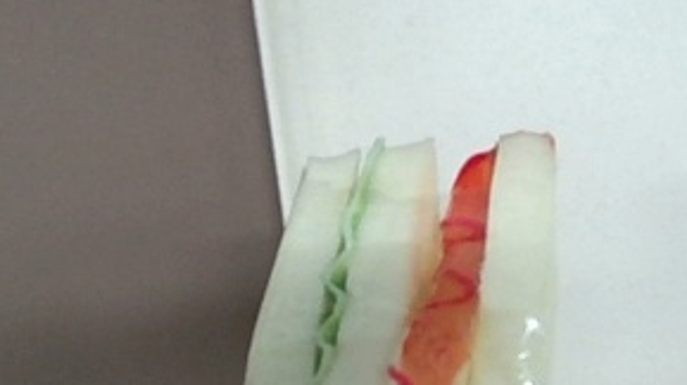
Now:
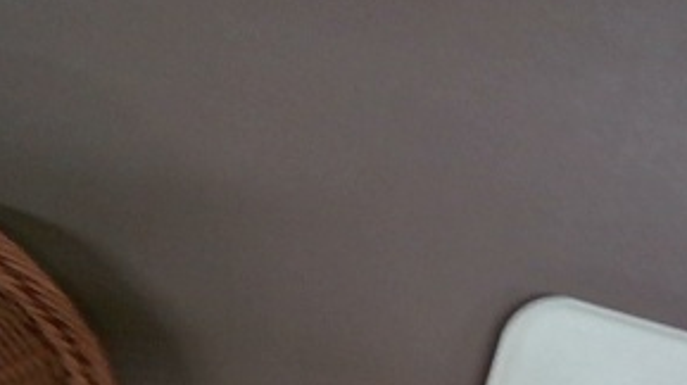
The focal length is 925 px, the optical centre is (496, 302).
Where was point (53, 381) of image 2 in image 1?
out of view
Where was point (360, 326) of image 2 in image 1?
[24, 63]
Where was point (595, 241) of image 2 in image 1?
out of view
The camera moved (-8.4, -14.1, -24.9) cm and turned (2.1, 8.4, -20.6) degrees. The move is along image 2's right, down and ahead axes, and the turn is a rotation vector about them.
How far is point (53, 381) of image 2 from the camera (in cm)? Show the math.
In image 1: out of view, so can't triangulate
Depth: about 50.6 cm
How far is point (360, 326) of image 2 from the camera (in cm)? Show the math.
In image 1: (24, 63)
Lens distortion: small
Without the rotation = (24, 63) rotated by (-2.1, -8.4, 20.6) degrees = (-30, -106)
Parallax in y = -106 - 326 = -432 px
Pixels from centre = -106 - 302 = -408 px
Depth = (focal length * move down - pixels from centre * move ahead) / parallax = (925 * (-14.1) - (-408) * (-24.9)) / (-432) = (-13042.5 - 10159.2) / (-432) = -23201.7 / (-432) = 53.7 cm
